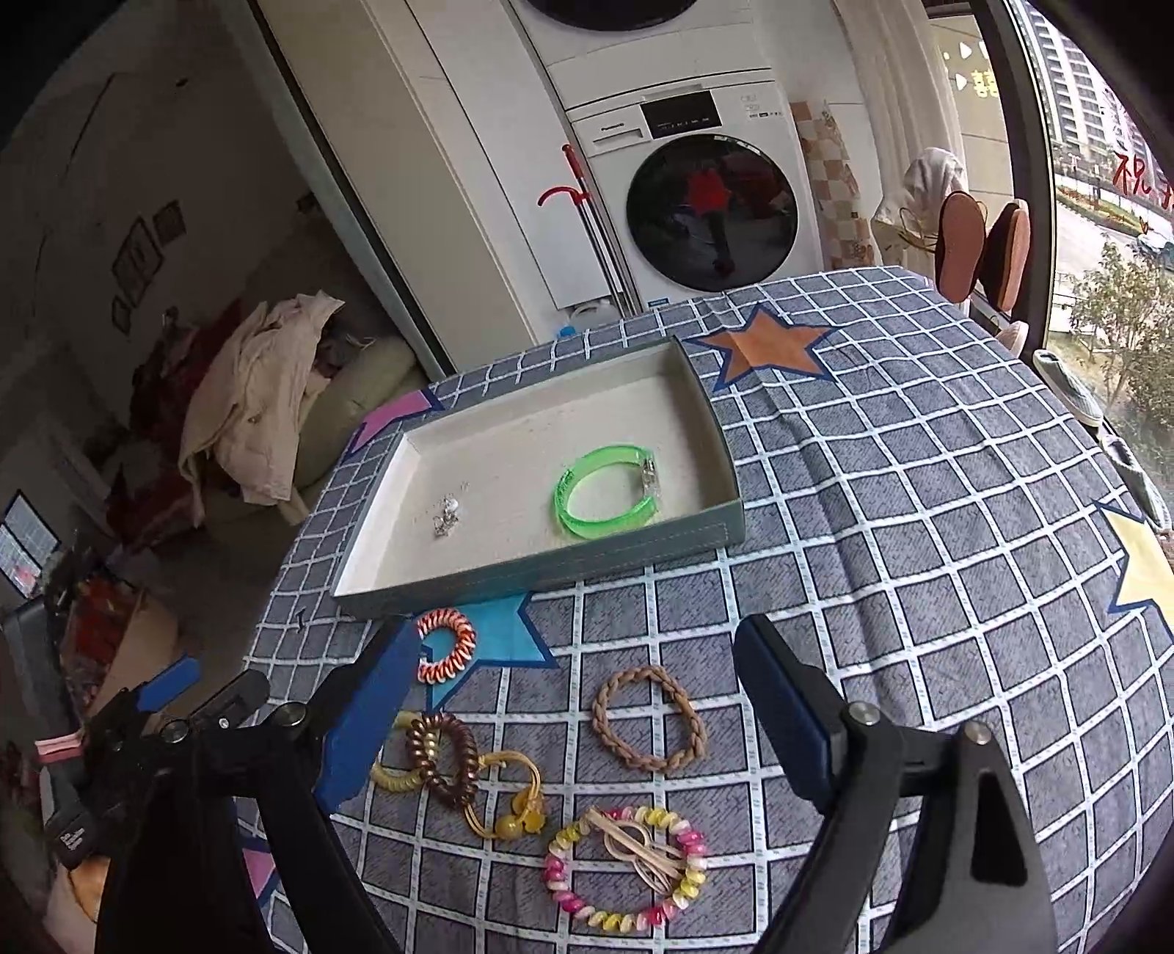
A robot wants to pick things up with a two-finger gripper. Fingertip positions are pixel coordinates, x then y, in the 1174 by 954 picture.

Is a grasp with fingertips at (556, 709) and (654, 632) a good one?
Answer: No

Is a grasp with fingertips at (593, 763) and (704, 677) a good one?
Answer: Yes

